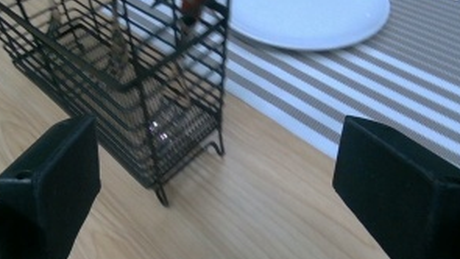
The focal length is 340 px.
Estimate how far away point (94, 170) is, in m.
0.092
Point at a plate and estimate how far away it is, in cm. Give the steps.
Location: (311, 5)
Opposite edges: (231, 0), (387, 0)
Span in the image = 387 - 231 = 156 px
Actual span ≈ 17.5 cm
Distance = focal length × actual span / span in the image = 340 × 17.5 / 156 = 38.1 cm
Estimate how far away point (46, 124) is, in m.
0.314
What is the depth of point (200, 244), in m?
0.238
